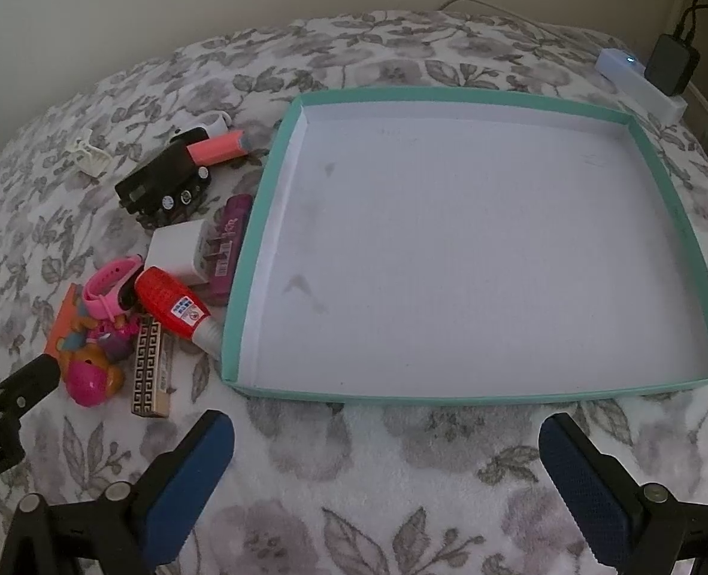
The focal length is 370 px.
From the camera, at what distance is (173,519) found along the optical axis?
66 mm

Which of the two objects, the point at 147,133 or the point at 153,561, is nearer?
the point at 153,561

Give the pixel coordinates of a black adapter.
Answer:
[670, 63]

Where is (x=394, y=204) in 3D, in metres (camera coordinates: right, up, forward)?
(0.027, 0.056, 0.242)

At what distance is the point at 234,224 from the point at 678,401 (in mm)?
319

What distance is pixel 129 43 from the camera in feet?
1.540

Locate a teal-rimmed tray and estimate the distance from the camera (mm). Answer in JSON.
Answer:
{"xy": [676, 219], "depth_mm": 190}

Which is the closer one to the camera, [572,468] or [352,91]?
[572,468]

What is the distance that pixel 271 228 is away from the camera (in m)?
0.241

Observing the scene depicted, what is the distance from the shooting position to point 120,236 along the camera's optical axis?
280 mm

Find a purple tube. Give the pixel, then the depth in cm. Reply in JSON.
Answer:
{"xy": [226, 243], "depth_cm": 23.8}

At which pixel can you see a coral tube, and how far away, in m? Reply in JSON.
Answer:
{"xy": [218, 147], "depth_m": 0.263}

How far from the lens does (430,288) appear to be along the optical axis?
0.692 feet

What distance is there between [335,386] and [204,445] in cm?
11.1

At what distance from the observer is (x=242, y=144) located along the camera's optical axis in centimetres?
27.1

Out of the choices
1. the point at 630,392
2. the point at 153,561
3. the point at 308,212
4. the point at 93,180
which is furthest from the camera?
the point at 93,180

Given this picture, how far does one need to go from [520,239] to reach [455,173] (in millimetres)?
68

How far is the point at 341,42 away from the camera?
0.376 metres

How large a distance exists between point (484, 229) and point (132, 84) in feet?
1.879

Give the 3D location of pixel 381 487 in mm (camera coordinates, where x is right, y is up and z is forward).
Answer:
(13, -100, 166)

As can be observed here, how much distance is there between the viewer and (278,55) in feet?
1.255
